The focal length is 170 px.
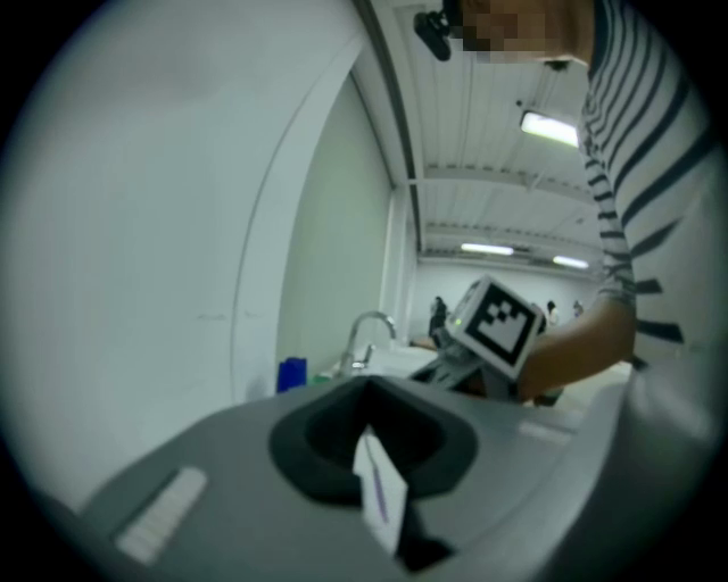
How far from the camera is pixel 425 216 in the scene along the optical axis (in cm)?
297.0

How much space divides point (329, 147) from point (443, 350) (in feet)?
2.97

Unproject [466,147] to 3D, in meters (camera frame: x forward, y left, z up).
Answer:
(1.353, -1.083, 1.536)

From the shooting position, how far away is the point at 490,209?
7.515 ft

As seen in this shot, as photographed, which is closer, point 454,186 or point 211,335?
point 211,335

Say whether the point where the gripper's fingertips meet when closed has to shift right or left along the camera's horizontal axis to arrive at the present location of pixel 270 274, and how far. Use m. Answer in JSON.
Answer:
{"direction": "left", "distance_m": 0.183}

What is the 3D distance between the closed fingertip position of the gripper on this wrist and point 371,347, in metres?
0.51

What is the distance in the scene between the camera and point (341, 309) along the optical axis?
94.0 centimetres

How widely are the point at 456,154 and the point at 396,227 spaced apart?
3.697 ft

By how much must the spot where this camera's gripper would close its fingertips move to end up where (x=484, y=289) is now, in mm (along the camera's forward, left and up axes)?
(16, -90, 54)

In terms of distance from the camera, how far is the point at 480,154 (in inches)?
54.19

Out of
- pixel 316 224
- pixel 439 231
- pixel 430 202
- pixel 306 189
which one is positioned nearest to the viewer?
pixel 306 189

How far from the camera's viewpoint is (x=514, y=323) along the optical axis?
0.11 metres

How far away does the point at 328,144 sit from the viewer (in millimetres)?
636

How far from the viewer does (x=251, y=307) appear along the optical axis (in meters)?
0.26

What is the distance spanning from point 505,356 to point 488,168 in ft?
8.21

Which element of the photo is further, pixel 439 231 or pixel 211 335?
pixel 439 231

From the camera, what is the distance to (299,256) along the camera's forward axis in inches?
22.58

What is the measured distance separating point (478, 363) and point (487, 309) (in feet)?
0.14

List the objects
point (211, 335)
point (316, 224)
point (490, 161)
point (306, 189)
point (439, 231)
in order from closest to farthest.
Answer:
1. point (211, 335)
2. point (306, 189)
3. point (316, 224)
4. point (490, 161)
5. point (439, 231)

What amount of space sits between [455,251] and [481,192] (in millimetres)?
2358

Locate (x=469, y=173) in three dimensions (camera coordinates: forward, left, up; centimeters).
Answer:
(165.2, -125.6, 142.4)

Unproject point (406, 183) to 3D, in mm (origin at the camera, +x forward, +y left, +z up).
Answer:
(1851, -498, 1298)

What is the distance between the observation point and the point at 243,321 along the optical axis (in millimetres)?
245

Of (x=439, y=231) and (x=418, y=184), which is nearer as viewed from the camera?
(x=418, y=184)

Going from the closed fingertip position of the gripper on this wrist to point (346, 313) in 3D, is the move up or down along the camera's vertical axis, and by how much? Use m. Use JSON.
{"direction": "down", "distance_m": 0.080}

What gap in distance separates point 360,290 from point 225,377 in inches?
39.67
